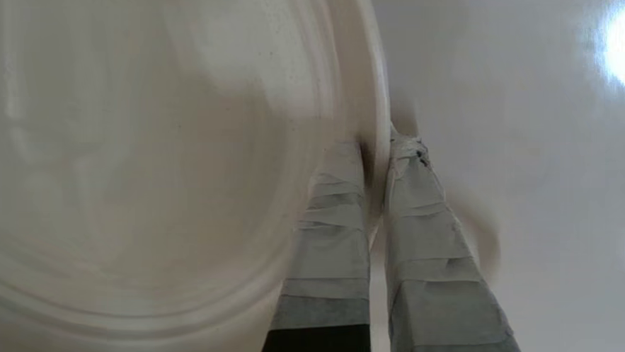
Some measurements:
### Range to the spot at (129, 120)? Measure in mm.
Measured from the camera, the spot at (129, 120) is 180 mm away.

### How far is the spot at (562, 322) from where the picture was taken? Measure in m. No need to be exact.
The spot at (562, 322) has a depth from the camera of 0.15 m.

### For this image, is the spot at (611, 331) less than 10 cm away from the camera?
nope

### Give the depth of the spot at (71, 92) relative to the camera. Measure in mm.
From where the picture was taken, the spot at (71, 92) is about 176 mm away.

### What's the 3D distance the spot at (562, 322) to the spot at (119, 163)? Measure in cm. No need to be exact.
distance from the spot at (562, 322) to the spot at (119, 163) is roughly 18 cm

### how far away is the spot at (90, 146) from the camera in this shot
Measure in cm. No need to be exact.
Relative to the camera, the spot at (90, 146) sits at a depth of 19 cm.

